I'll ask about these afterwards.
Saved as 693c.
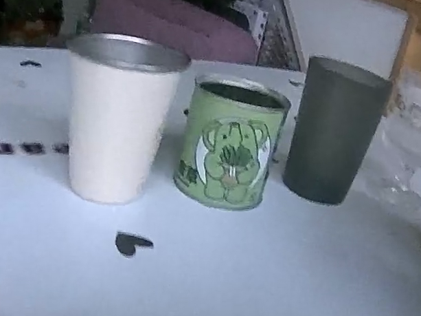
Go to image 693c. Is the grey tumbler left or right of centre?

right

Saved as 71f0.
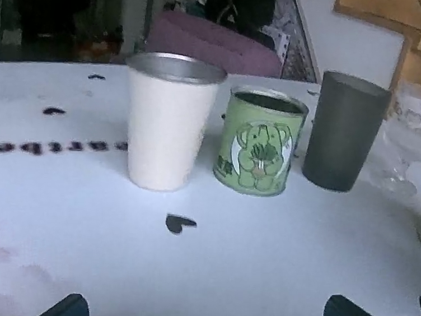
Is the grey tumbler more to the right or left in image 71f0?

right

